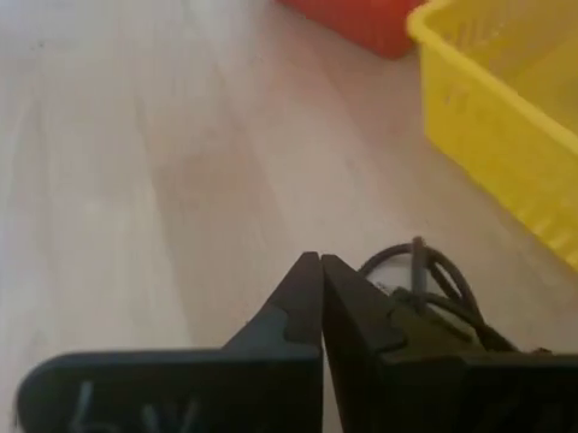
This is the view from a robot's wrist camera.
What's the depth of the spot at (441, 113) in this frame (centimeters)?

14 cm

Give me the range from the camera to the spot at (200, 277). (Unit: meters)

0.15 m

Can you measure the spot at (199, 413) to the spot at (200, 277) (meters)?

0.12 m

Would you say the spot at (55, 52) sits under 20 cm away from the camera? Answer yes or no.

no

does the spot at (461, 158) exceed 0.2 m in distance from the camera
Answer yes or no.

no

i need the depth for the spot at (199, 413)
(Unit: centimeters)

4 cm

